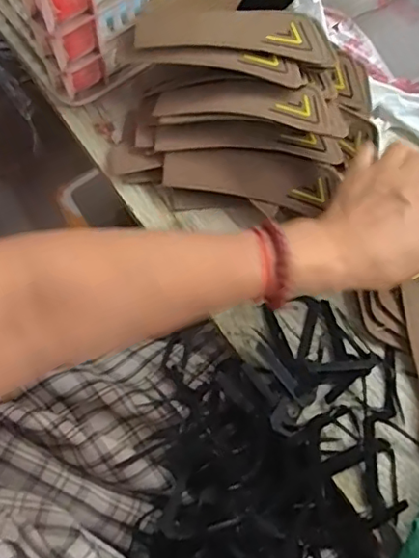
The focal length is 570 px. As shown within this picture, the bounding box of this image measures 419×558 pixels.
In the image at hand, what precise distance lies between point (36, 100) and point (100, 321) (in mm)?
639

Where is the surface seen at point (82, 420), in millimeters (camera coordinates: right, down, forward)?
(-96, 101, 460)

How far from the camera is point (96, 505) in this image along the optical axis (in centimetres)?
44.1

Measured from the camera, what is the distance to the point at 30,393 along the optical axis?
1.492ft

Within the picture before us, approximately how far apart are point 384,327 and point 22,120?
666 mm

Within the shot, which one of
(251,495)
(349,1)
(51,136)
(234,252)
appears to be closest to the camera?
(234,252)

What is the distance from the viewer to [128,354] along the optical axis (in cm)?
49.9

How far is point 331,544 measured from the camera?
0.454 metres

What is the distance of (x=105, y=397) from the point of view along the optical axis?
17.64 inches

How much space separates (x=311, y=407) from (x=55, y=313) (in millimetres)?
221

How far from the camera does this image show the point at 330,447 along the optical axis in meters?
0.445

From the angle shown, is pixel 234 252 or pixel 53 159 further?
pixel 53 159

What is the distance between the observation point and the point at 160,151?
0.474m

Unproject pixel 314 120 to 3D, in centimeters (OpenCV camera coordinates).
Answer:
(8.0, -12.2, 41.6)

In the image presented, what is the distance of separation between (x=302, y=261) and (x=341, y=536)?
0.712ft

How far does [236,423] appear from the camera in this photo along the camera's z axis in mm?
458

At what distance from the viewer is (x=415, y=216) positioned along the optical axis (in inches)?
15.19

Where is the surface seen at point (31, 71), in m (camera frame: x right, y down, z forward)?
(-0.175, -0.204, 0.527)

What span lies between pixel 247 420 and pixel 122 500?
0.107 metres

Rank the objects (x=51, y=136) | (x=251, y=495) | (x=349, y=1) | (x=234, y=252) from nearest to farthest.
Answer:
1. (x=234, y=252)
2. (x=251, y=495)
3. (x=349, y=1)
4. (x=51, y=136)

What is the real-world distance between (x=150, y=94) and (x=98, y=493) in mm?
319

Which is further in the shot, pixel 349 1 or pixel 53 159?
pixel 53 159
